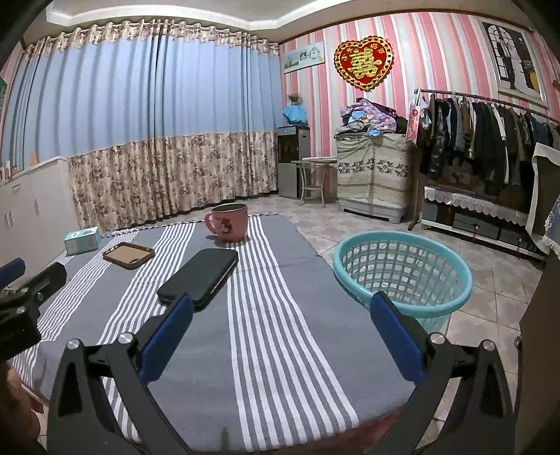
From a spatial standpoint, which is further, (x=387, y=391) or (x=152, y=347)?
(x=387, y=391)

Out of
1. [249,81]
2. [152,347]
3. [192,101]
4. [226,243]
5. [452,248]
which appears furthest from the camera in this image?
[249,81]

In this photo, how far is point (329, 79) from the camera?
2.34m

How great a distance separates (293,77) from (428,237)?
2.86 m

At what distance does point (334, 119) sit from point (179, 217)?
7.544ft

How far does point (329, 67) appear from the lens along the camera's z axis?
227.7 cm

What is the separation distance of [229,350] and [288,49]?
12.525 ft

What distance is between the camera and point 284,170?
300.8cm

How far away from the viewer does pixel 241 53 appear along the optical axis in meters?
2.30

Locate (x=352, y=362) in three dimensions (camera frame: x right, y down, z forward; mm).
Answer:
(66, 123, 161)

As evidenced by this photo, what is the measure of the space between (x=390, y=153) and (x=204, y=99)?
7.244ft

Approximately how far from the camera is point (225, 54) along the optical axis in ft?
7.10

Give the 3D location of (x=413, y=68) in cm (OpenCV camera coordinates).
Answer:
(147.8, -176.5, 155.9)

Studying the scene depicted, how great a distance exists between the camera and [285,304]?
0.26 metres

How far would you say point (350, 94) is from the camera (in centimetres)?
223.6

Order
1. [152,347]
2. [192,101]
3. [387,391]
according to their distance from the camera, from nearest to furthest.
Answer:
1. [152,347]
2. [387,391]
3. [192,101]

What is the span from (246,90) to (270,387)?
318.5cm

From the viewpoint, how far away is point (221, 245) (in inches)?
16.98

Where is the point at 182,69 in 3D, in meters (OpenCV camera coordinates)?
(-1.177, -1.905, 1.886)

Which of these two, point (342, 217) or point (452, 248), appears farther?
point (342, 217)

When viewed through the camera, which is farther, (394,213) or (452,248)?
(394,213)

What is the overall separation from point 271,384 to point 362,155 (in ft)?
7.06

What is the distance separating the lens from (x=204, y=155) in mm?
2474
